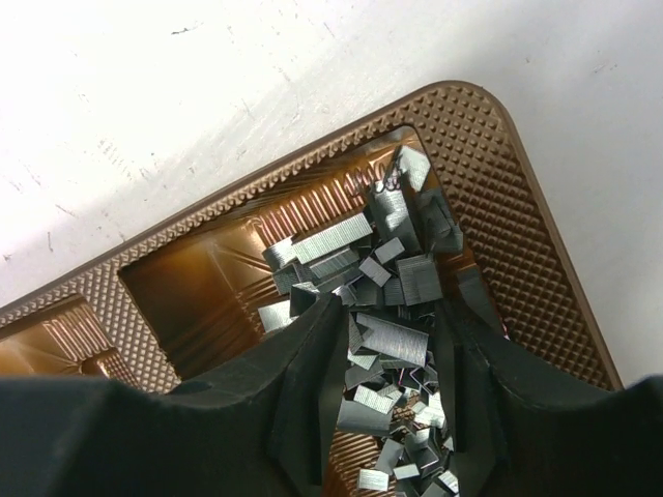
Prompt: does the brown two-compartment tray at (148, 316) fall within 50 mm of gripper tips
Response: No

